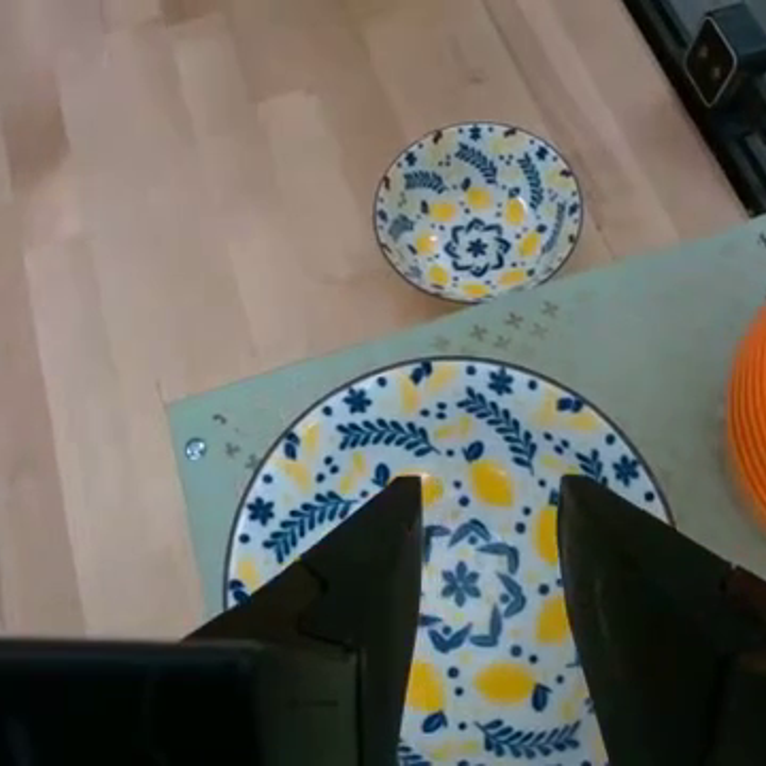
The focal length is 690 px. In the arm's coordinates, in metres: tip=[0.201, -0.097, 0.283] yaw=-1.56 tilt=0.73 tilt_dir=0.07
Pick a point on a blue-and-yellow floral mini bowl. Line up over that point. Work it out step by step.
Blue-and-yellow floral mini bowl: pixel (477, 213)
Spot straight below the gripper: (464, 587)
Gap right in the image: about 0.018 m
Gap up in the image: about 0.253 m
Image right, in the arm's axes = (cos(yaw), sin(yaw)) = (cos(-1.56), sin(-1.56)) = (0.011, -1.000)
Image up, in the arm's axes = (-sin(yaw), cos(yaw)) = (1.000, 0.011)
Move = gap right * image right + gap up * image up = 0.018 * (0.011, -1.000) + 0.253 * (1.000, 0.011) = (0.253, -0.015) m
New position = tip + move = (0.201, -0.097) + (0.253, -0.015) = (0.454, -0.112) m
Distance to move = sqrt(0.253^2 + (-0.015)^2) = 0.253 m
Lined up already (within 0.02 m)? 0.253 >= 0.02, so no
